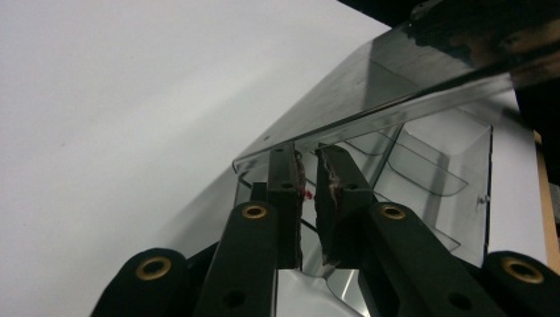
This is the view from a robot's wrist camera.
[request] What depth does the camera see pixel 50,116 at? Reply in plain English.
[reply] Estimated at 189 millimeters.
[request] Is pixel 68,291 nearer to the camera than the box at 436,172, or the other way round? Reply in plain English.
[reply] The closer one is pixel 68,291.
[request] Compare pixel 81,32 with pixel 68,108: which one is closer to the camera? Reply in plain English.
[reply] pixel 68,108
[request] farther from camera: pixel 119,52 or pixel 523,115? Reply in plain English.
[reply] The more distant is pixel 523,115.
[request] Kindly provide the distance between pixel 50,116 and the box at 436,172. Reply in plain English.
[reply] It comes to 291 millimeters.
